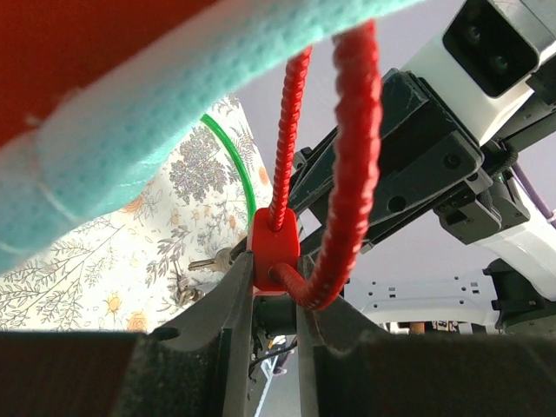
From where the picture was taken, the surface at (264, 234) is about 14.0 cm away.
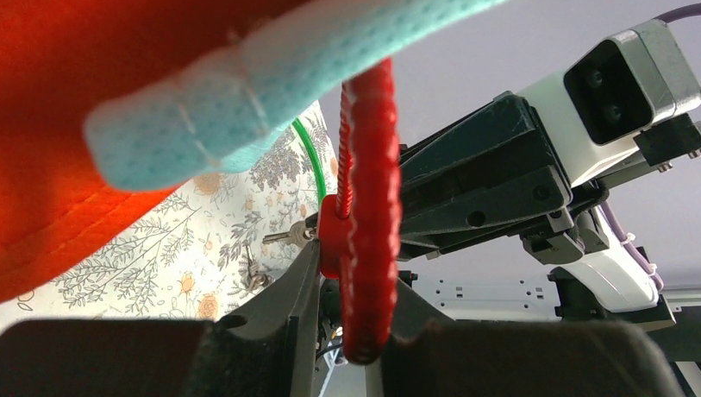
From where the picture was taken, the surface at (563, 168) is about 19.2 cm away.
